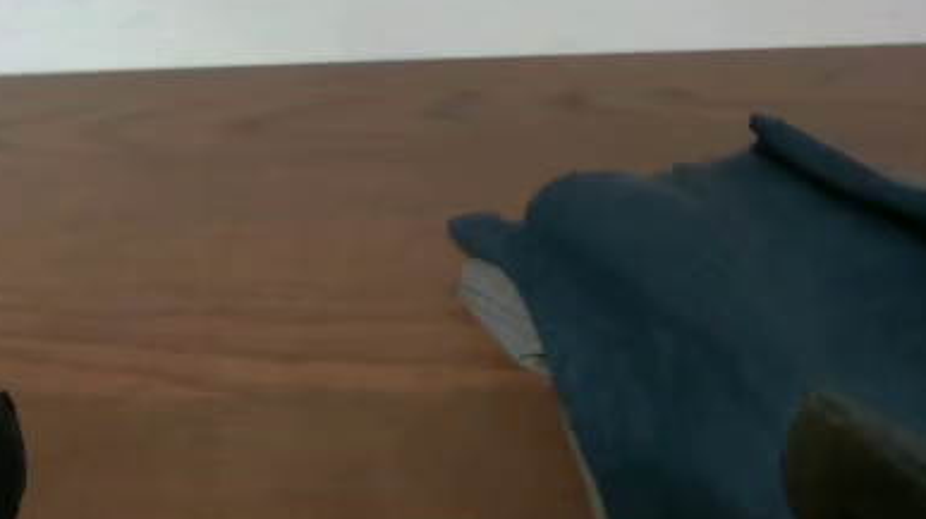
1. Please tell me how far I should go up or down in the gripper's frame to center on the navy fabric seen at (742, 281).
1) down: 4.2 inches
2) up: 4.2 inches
1)
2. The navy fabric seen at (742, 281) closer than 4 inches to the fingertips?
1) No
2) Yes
1)
